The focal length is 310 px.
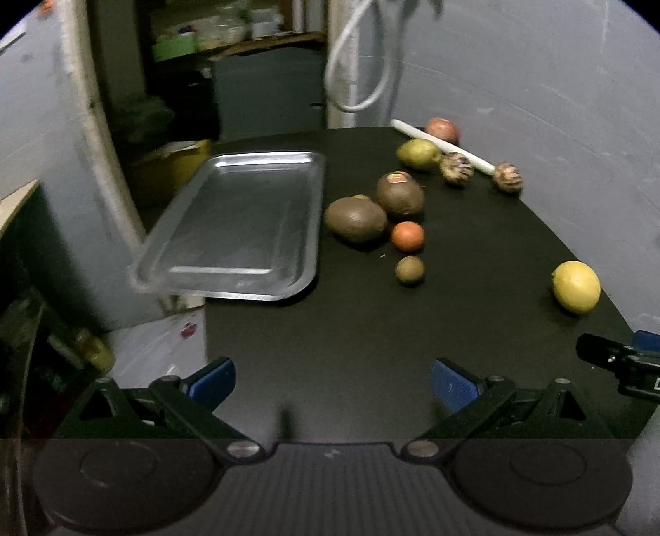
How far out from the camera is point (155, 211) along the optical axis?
62.87 inches

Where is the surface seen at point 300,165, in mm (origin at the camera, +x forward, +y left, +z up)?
(457, 54, 193)

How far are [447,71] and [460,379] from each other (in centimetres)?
64.3

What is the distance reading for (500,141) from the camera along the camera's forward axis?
1.422 ft

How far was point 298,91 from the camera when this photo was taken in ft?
3.369

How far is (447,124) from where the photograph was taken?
51.1 centimetres

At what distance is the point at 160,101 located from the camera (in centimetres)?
120.2

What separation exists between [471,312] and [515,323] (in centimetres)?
5.0

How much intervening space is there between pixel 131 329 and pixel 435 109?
1359mm

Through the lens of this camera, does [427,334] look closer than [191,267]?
Yes

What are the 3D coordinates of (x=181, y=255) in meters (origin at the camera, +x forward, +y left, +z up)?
(0.322, 0.177, 0.037)

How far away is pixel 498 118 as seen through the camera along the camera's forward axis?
0.416 metres

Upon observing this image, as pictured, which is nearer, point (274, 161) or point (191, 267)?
point (191, 267)

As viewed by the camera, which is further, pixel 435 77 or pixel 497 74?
pixel 435 77

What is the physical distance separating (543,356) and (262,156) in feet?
1.567

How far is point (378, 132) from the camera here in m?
0.571

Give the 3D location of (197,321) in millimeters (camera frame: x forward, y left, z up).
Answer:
(1149, 553, -139)

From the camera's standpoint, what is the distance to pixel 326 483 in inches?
1.92

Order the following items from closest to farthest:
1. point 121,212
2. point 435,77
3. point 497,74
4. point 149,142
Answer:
point 497,74
point 435,77
point 121,212
point 149,142

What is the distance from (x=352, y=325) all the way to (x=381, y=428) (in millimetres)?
94

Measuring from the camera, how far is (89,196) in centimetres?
67.5

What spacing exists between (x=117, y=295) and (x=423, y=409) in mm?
1195

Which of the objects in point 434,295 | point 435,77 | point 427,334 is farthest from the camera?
point 435,77
